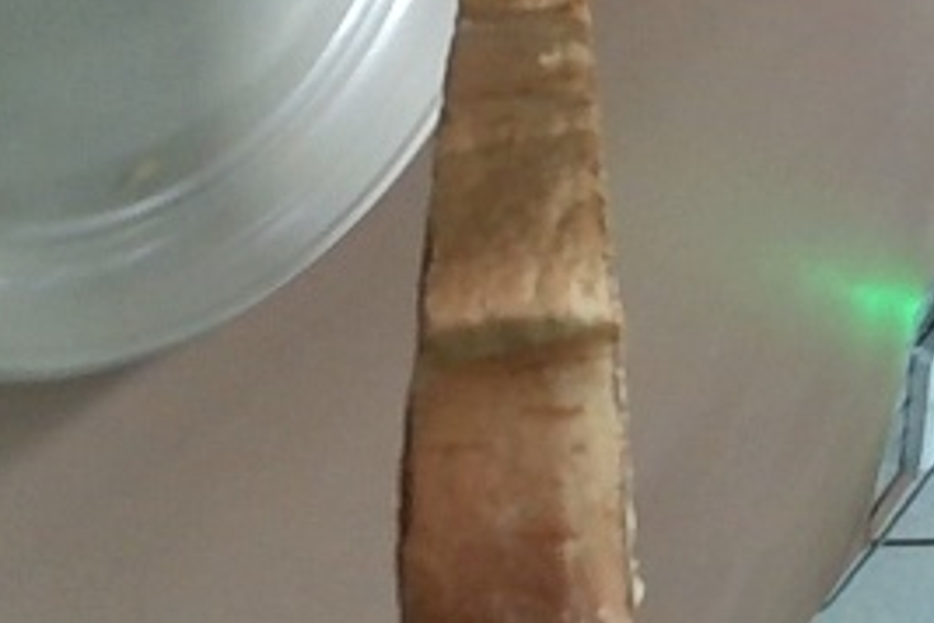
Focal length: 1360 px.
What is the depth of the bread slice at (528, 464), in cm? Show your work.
Real span: about 1.8 cm
Opposite edges: (402, 469), (623, 461)
Apparent span = sqrt((623 - 402)^2 + (469 - 461)^2) = 221 px
Distance from the camera = focal length * real span / apparent span = 1360 * 1.8 / 221 = 11.1 cm
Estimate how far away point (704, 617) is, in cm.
77.5
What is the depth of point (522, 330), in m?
0.12
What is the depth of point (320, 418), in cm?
38.8
